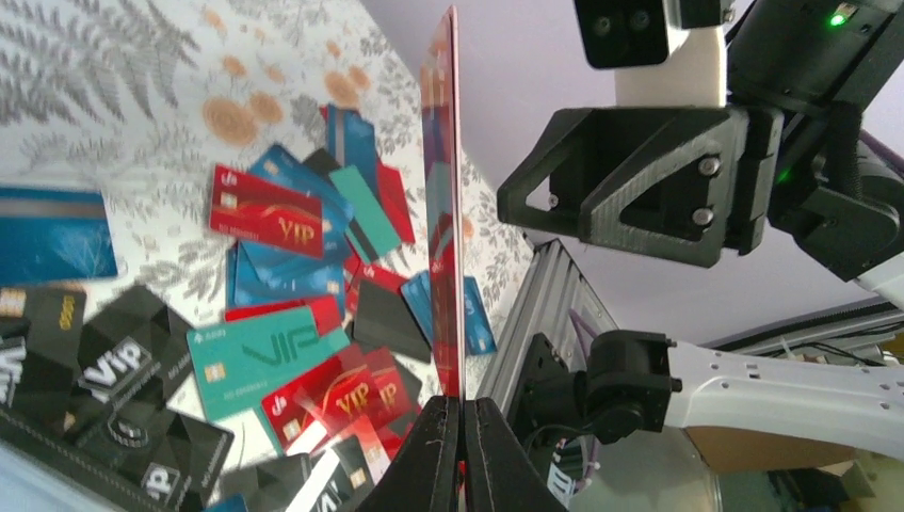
What would the propped-up red card seen at (261, 212) measure tip to tip? (in millimeters)
Answer:
about 83 millimeters
Which of these two is further from the camera: the propped-up red card seen at (261, 212), the blue card seen at (54, 228)?
Answer:
the propped-up red card
